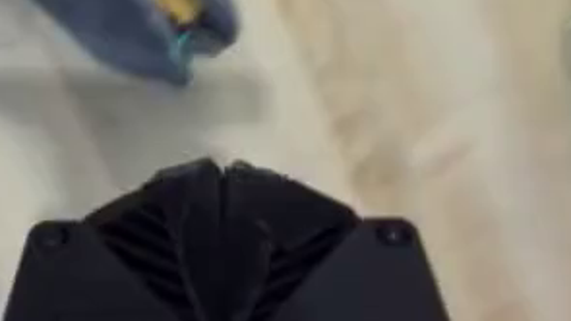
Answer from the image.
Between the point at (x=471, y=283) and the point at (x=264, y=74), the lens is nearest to the point at (x=264, y=74).
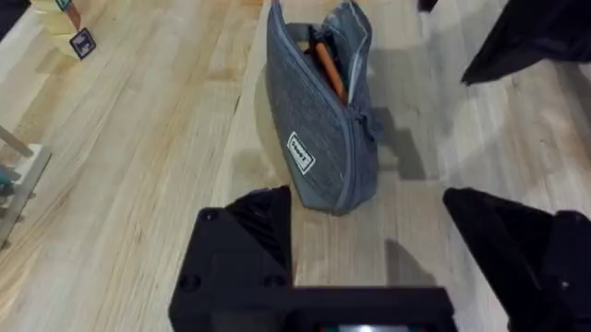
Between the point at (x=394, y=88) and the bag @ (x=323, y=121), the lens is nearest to the bag @ (x=323, y=121).
